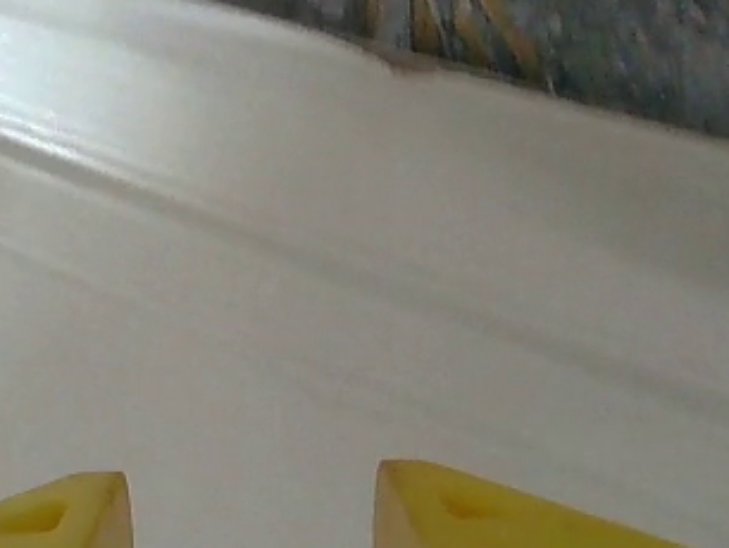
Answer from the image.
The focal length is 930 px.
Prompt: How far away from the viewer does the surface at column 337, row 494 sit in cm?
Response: 15.8 centimeters

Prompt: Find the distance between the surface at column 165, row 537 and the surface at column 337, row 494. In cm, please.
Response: 4.0 centimeters

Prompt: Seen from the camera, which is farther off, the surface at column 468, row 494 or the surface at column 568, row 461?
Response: the surface at column 568, row 461

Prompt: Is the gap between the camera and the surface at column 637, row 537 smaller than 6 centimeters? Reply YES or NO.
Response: NO

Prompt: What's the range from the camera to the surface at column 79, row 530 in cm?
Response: 7.7 centimeters

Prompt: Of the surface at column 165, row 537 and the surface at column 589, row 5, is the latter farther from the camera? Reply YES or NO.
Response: NO

